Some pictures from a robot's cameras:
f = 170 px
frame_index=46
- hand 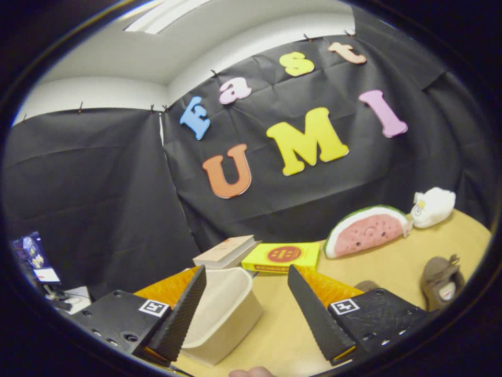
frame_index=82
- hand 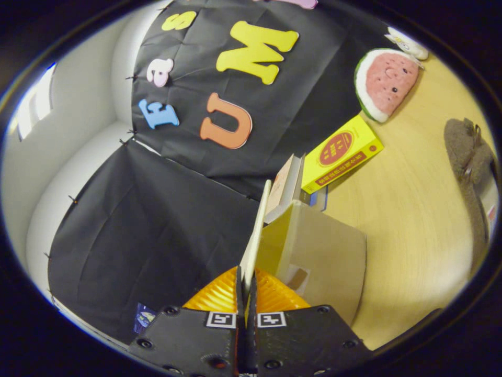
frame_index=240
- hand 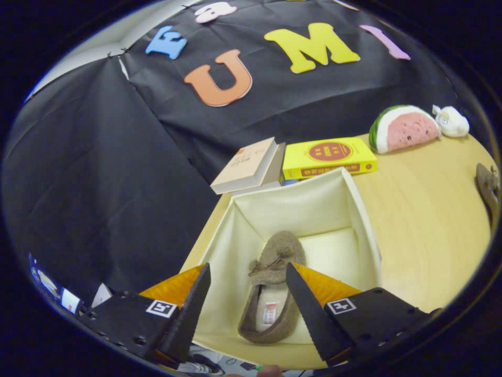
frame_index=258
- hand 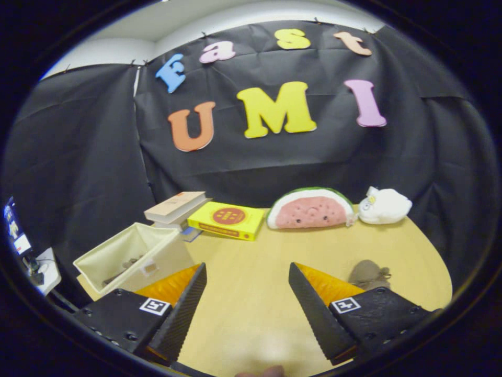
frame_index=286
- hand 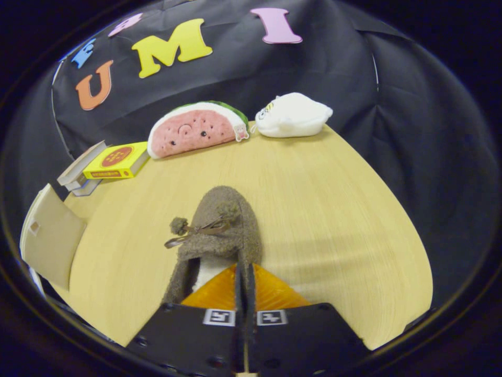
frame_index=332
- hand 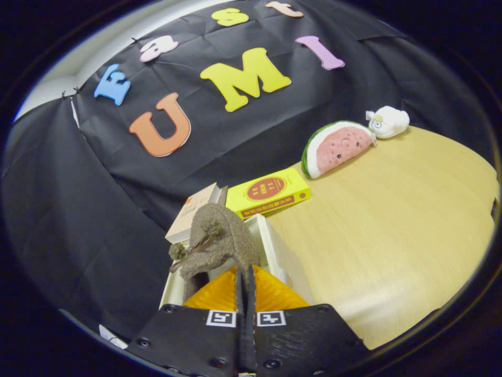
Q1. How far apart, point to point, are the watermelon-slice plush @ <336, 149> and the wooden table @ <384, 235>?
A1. 14.1 in.

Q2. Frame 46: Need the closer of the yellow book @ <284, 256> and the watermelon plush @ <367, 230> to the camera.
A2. The watermelon plush.

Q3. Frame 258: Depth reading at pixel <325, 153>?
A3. 29.3 in.

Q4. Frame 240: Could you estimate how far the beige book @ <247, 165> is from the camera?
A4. 20.6 in.

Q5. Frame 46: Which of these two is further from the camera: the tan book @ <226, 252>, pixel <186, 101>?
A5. Pixel <186, 101>.

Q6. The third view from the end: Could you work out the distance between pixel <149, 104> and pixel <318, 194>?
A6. 48.7 in.

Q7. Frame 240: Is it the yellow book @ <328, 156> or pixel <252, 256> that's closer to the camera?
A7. Pixel <252, 256>.

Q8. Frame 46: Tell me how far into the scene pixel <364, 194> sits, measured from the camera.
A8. 26.8 in.

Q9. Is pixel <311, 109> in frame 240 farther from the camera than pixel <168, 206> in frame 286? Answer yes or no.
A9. Yes.

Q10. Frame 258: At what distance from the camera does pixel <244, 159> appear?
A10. 34.4 in.

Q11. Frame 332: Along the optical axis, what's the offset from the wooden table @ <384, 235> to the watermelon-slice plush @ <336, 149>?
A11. 9.8 in.

